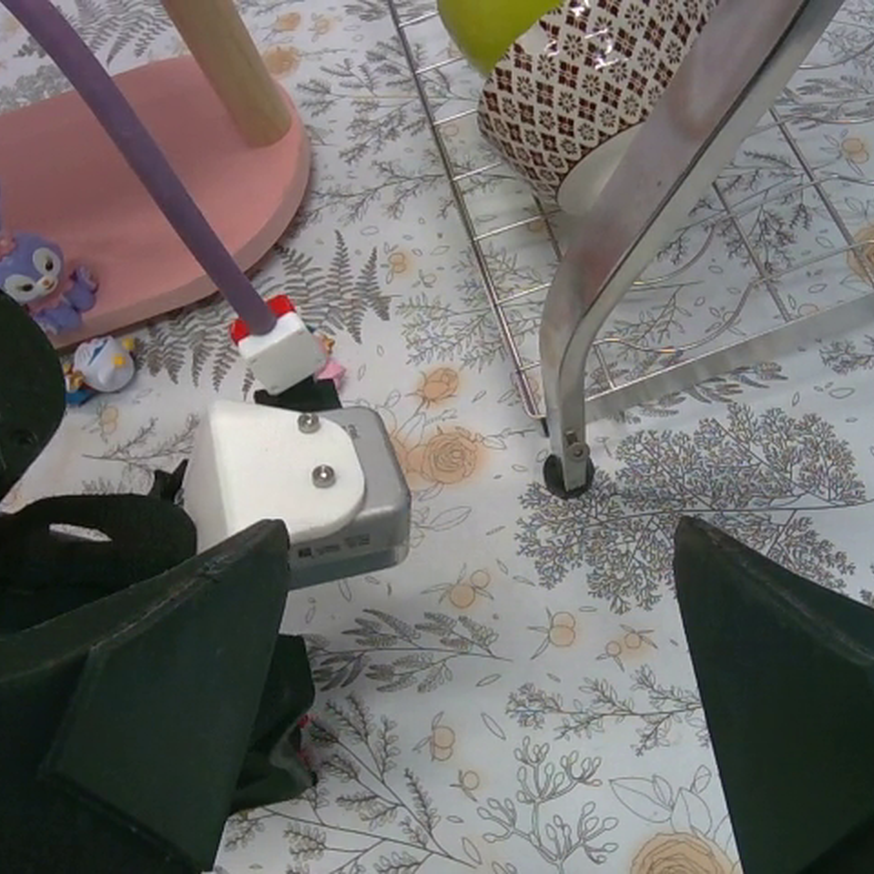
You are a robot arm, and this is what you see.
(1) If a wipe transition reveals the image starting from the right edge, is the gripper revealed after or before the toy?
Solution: Before.
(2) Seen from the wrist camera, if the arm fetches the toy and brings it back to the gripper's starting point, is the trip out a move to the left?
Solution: Yes.
